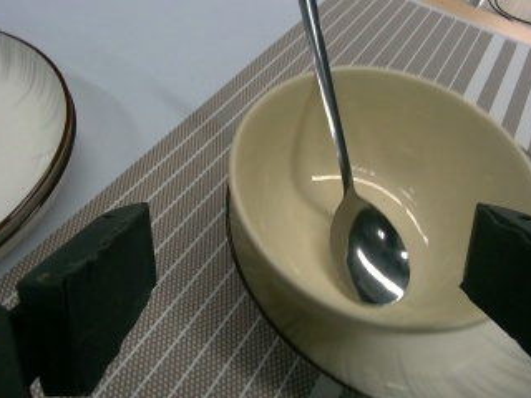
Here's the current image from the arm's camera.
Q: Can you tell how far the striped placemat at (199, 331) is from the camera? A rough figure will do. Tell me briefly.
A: Approximately 170 mm.
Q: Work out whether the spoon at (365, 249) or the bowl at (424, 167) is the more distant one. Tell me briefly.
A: Probably the bowl.
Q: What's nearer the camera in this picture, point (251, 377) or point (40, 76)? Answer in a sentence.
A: It's point (251, 377).
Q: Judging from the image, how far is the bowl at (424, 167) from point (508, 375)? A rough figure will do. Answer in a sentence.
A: My estimate is 102 mm.
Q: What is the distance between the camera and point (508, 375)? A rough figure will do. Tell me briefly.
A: Maybe 151 mm.
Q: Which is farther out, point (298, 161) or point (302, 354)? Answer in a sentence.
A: Point (298, 161) is more distant.
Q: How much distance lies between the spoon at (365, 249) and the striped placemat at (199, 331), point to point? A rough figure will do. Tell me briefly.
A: Just about 86 mm.
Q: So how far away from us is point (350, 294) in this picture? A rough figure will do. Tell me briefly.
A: Approximately 166 mm.
